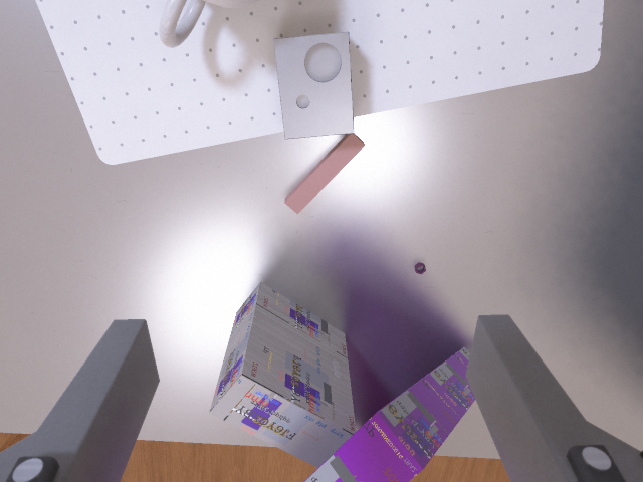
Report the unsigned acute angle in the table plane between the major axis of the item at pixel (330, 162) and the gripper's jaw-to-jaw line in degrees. about 47°
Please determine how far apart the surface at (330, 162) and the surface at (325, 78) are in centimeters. about 7 cm
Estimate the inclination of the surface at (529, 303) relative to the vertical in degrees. about 90°
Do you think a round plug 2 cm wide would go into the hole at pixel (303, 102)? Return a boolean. false
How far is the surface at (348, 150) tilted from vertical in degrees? about 90°
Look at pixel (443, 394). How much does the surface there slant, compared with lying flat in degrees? about 90°
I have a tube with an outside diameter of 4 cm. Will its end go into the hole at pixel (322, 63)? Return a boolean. false
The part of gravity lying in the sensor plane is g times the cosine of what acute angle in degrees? about 65°
